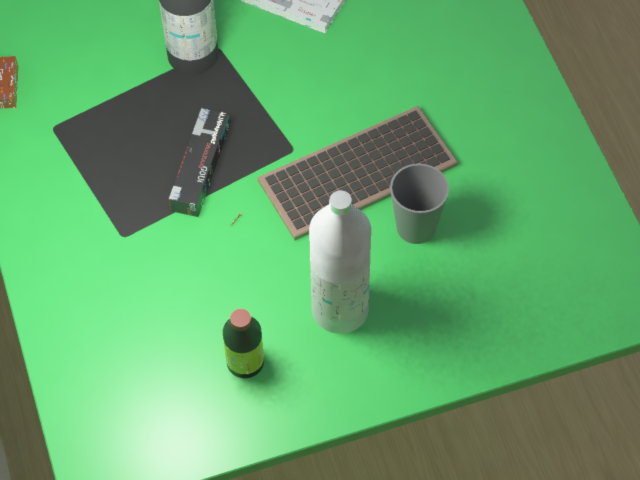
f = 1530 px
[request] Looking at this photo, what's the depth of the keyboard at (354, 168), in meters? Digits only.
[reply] 2.48
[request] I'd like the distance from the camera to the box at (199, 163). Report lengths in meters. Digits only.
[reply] 2.46
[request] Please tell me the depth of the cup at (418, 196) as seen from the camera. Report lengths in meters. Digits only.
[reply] 2.42
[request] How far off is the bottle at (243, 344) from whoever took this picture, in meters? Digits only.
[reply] 2.22
